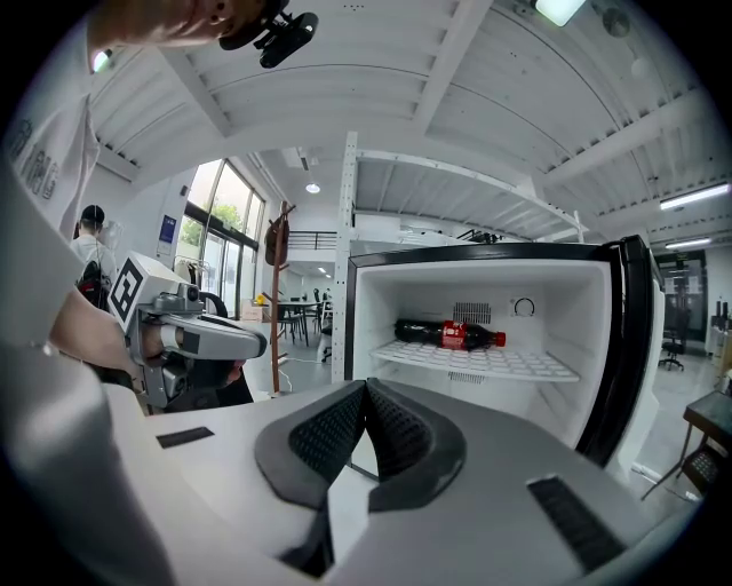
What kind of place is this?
A bright, workshop-like indoor space

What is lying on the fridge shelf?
A dark bottle with a red cap is lying on the fridge shelf.

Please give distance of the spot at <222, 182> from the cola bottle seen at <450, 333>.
About 561 cm.

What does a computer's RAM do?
It temporarily holds the data and programs the computer is using.

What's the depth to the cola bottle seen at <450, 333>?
Close to 33 cm.

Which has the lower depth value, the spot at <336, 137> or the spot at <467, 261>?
That's the spot at <467, 261>.

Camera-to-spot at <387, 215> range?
The spot at <387, 215> sits about 128 cm away.

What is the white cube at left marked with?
A black-and-white square marker

